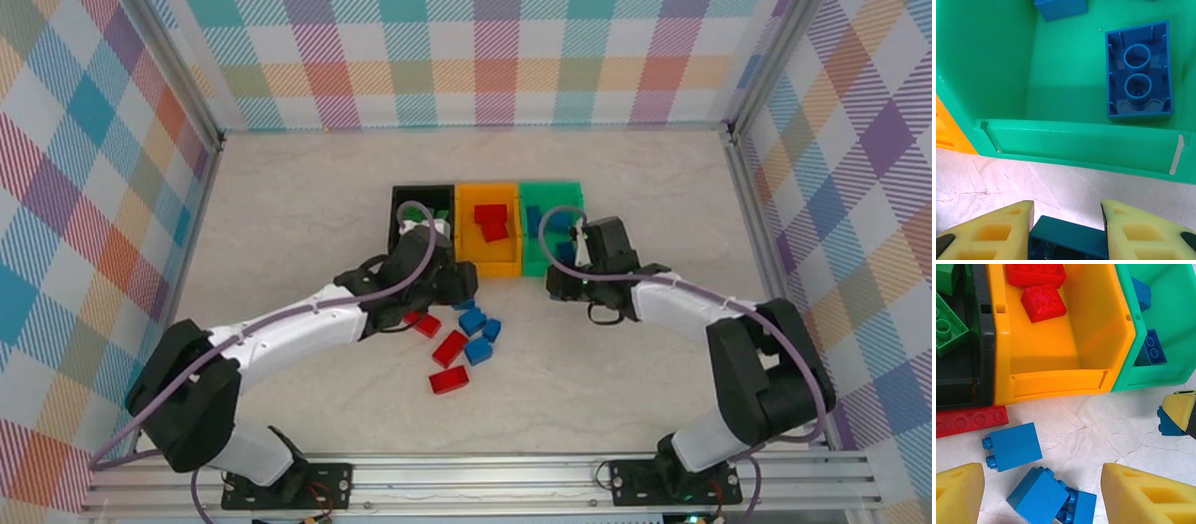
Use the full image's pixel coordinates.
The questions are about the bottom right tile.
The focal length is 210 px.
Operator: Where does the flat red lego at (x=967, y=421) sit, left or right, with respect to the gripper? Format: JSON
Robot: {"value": "left"}
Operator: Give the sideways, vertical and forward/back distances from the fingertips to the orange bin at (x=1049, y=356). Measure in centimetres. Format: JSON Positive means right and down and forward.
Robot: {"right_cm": 0.9, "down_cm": -0.7, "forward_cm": 16.3}
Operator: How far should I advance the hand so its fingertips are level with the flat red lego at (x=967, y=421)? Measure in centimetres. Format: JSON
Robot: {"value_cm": 8.0}
